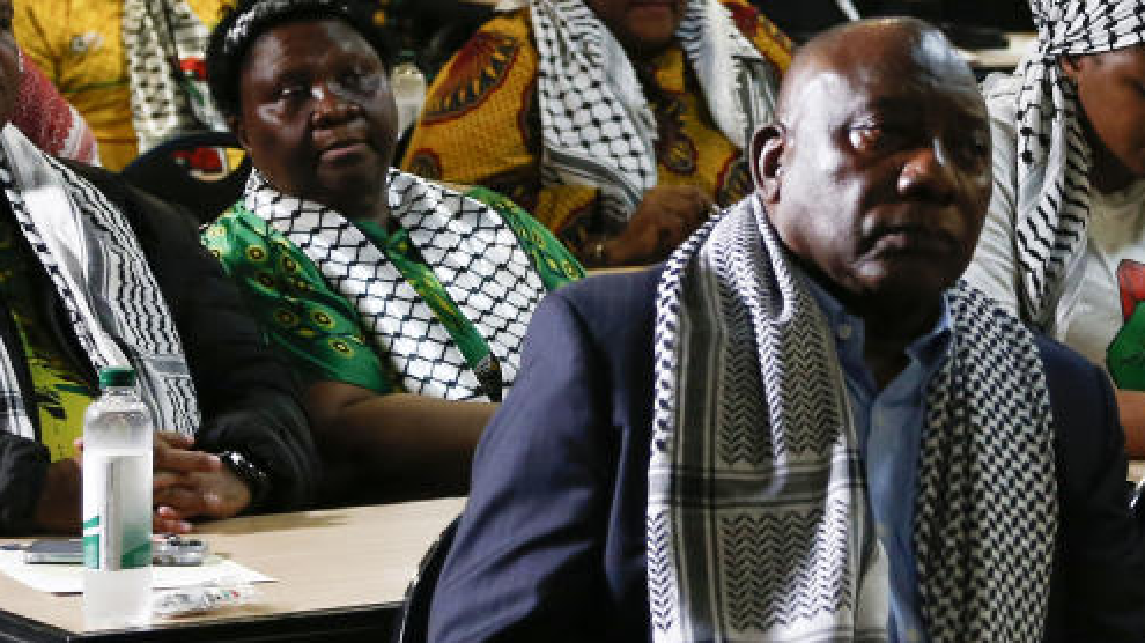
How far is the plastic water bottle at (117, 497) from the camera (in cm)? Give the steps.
Endpoints: (117, 367), (117, 628)
Real size ≈ 28.9 cm
Apparent size = 628 - 367 = 261 px
Focal length ≈ 2830 px
Depth = focal length * real size / apparent size = 2830 * 28.9 / 261 = 313.4 cm
